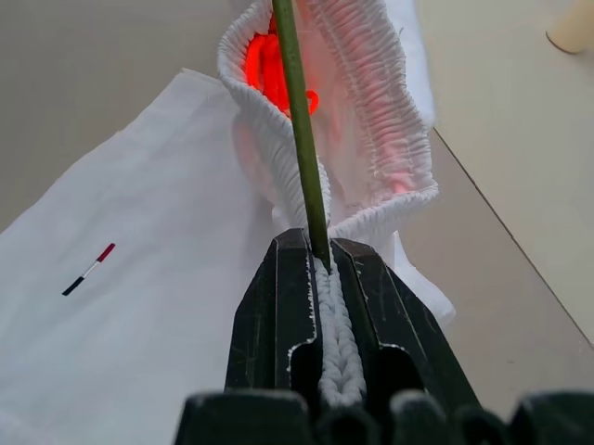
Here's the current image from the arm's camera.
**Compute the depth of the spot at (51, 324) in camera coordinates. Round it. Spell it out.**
Nineteen centimetres.

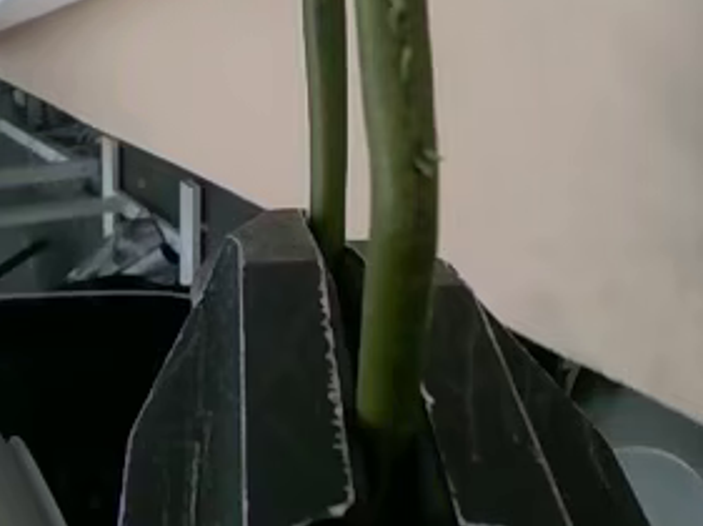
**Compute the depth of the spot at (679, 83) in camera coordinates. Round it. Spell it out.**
Fifteen centimetres.

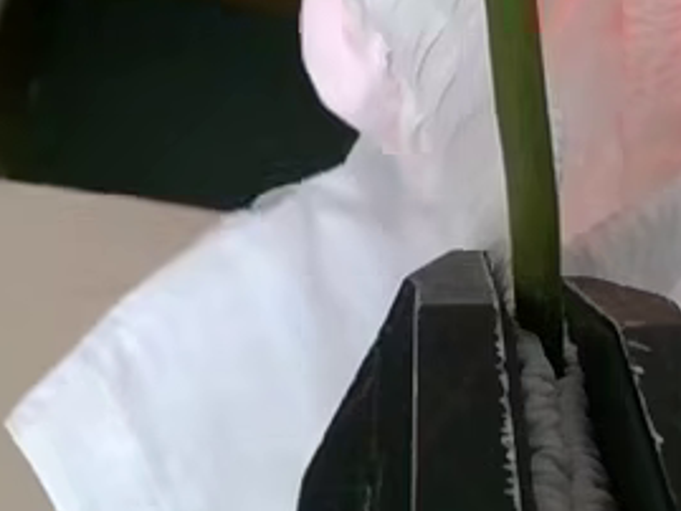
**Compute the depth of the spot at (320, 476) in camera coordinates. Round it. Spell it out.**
Seven centimetres.

